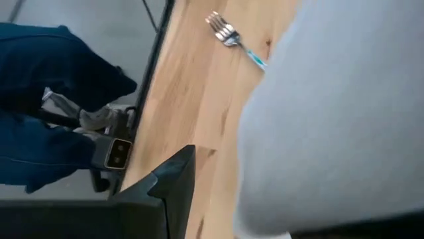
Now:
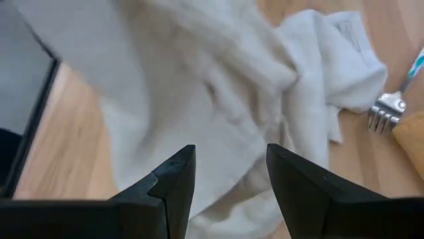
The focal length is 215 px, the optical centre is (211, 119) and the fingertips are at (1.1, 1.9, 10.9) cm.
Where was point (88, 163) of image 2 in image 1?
[200, 85]
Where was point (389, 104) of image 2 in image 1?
out of view
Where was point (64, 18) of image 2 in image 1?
out of view
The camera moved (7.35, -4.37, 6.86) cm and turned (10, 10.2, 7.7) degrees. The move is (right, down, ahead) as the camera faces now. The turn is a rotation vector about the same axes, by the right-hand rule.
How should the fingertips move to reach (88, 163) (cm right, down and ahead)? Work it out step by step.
Match in image 1: (200, 85)
Lens distortion: small
Corrected for the turn = (200, 85) rotated by (-10, -10.2, -7.7) degrees = (159, 127)
Parallax in x = 159 - 88 = 71 px
Pixels from centre = 159 - 211 = -52 px
Depth = (focal length × move right - pixels from centre × move ahead) / parallax = (215 × 7.35 - (-52) × 6.86) / 71 = (1580.25 - (-356.72)) / 71 = 1936.97 / 71 = 27.3 cm
Right of the camera ≈ -15.8 cm
Down from the camera ≈ 5.7 cm
Offset = (right, down, depth) - fingertips = (-15.8, 5.7, 27.3) - (1.1, 1.9, 10.9) = (-16.9, 3.8, 16.4) cm
Between the fingers? no
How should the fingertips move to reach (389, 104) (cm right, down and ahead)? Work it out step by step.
Match in image 1: out of view, so can't triangulate
Depth ≈ 24.4 cm
Right of the camera ≈ 20.6 cm
Down from the camera ≈ -1.7 cm
Offset = (right, down, depth) - fingertips = (20.6, -1.7, 24.4) - (1.1, 1.9, 10.9) = (19.5, -3.6, 13.5) cm
Between the fingers? no
